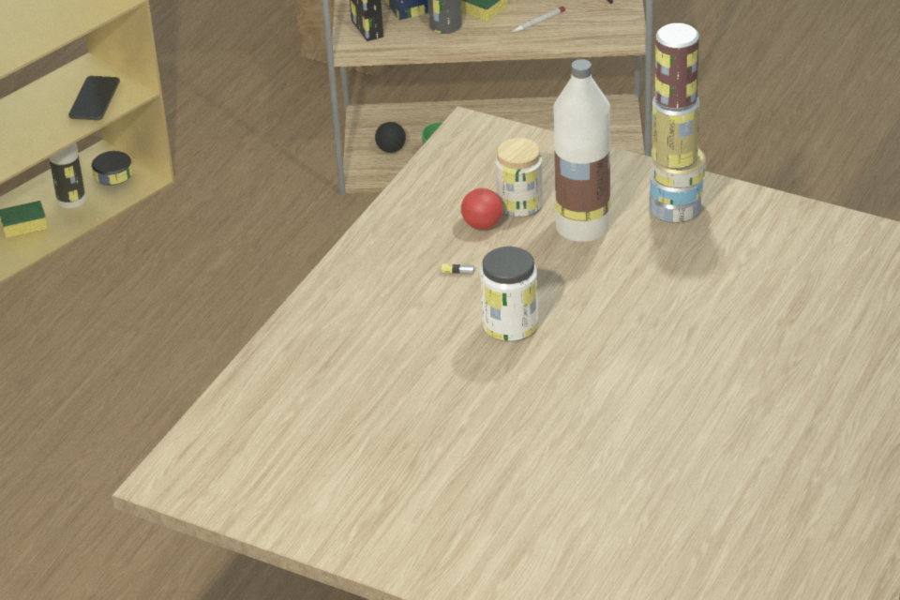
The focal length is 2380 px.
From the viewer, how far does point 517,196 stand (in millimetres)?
3866

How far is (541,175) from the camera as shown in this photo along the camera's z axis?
12.707 feet

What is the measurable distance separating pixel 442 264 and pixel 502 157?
206 mm

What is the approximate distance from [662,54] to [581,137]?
178 millimetres

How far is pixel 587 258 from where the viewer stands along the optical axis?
12.490ft

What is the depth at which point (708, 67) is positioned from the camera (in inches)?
209.38

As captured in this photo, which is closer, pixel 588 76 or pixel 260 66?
pixel 588 76

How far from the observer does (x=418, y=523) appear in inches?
132.13

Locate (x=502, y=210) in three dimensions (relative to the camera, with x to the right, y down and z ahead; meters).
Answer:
(0.084, -0.145, 3.857)

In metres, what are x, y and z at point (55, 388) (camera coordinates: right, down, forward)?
(-0.755, 0.170, 4.565)

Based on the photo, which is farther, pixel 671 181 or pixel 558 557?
pixel 671 181

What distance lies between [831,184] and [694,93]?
1.299 m

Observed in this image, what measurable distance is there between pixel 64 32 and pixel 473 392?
153.4 centimetres

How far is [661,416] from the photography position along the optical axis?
11.508ft

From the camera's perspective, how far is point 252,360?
3647mm

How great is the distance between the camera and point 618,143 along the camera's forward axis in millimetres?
5087

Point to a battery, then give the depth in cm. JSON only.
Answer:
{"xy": [457, 268], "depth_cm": 378.1}

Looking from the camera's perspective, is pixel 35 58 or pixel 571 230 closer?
pixel 571 230
